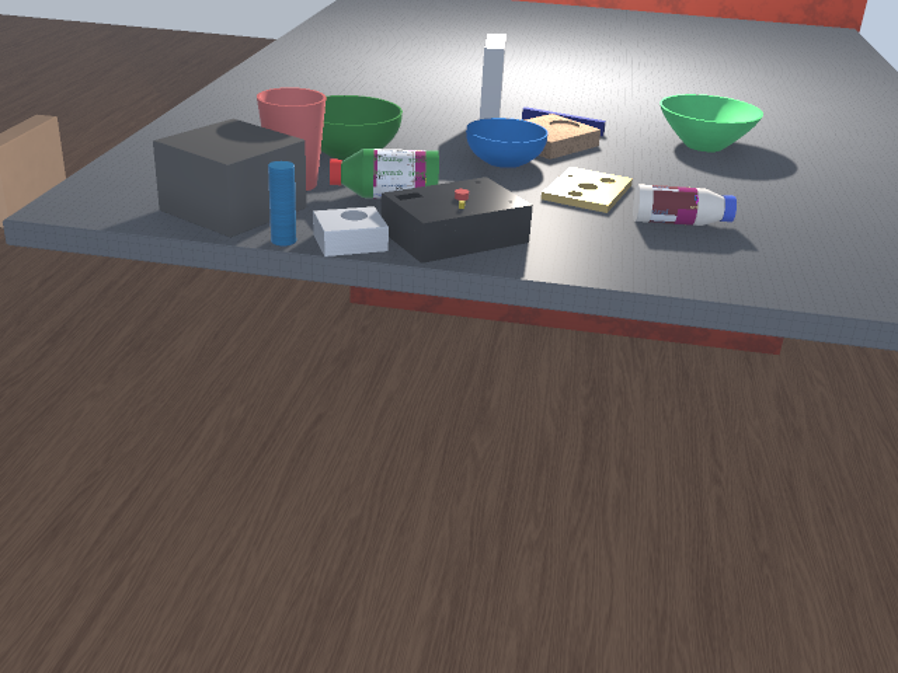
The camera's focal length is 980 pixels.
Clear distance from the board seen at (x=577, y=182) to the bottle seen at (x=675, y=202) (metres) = 0.03 m
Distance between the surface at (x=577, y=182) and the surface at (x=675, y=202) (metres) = 0.15 m
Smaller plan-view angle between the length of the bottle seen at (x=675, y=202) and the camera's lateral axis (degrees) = 3 deg
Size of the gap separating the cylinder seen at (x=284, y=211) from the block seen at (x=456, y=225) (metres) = 0.09 m
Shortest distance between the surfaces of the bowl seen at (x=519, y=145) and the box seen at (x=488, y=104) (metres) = 0.03 m
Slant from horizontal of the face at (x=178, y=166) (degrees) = 90 deg
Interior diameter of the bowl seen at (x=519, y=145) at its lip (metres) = 0.10 m
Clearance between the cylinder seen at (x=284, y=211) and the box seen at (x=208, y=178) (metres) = 0.03 m
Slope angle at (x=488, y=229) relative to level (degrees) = 90 deg
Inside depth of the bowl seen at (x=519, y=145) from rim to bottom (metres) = 0.04 m
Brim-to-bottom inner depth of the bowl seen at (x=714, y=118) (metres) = 0.05 m
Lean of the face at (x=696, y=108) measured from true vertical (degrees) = 36 deg
